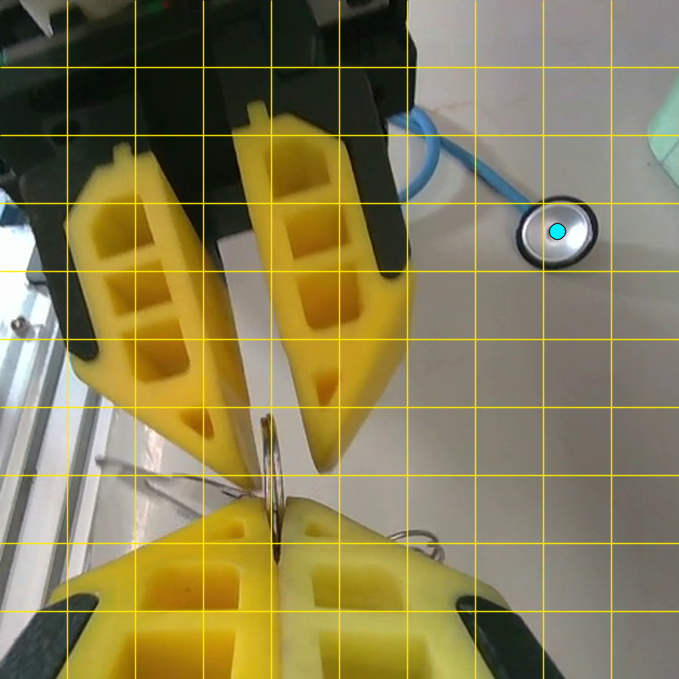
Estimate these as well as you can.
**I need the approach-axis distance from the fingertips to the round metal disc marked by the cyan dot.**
about 27.3 centimeters

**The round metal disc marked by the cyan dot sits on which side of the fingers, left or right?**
right

